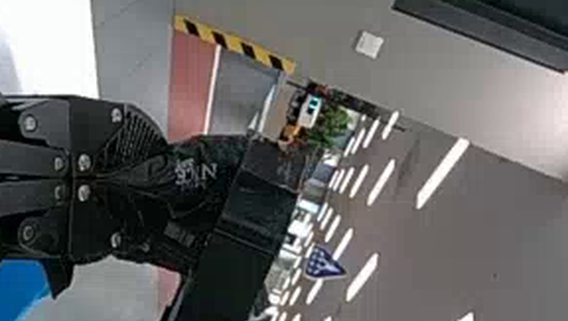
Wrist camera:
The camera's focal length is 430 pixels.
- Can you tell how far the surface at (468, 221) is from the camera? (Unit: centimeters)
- About 375.0 centimeters
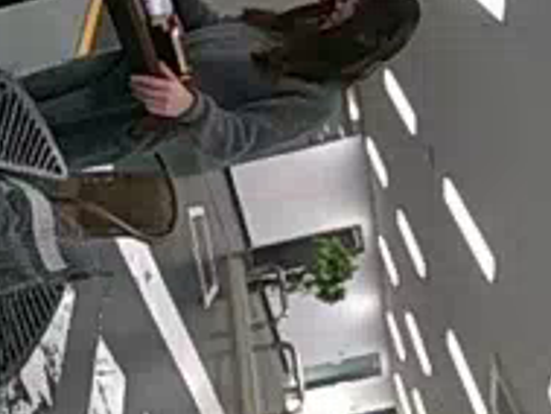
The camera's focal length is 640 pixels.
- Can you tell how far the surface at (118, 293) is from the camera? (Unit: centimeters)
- About 382.1 centimeters
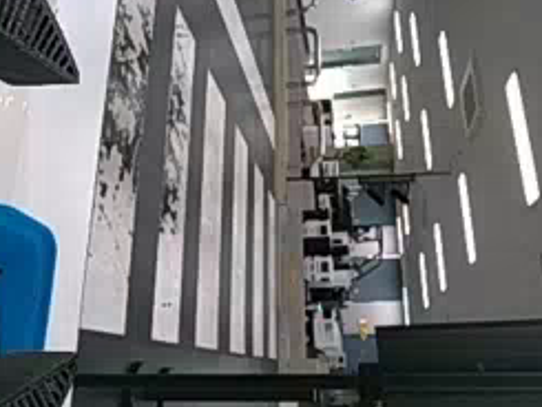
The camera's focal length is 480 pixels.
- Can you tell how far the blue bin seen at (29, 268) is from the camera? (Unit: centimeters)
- About 43.9 centimeters
